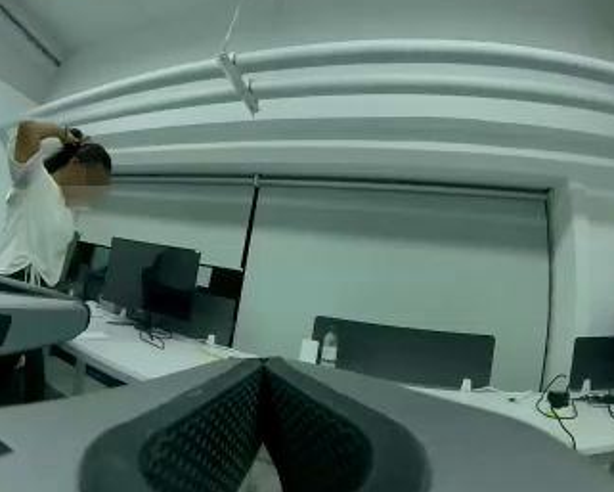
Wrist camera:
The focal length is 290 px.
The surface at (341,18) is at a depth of 63 inches.
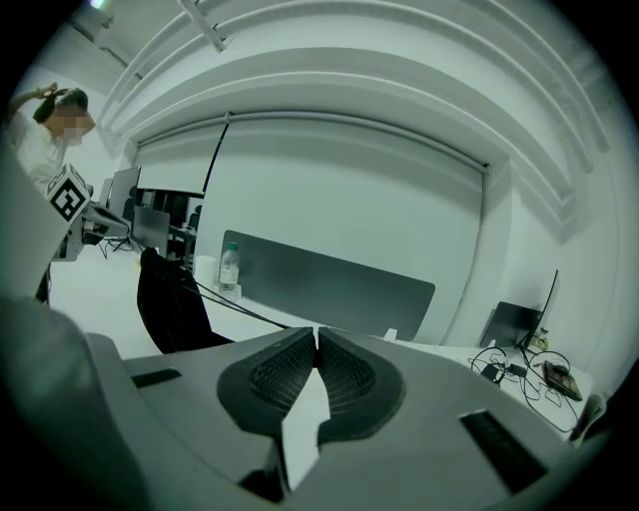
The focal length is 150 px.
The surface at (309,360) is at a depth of 4 inches.
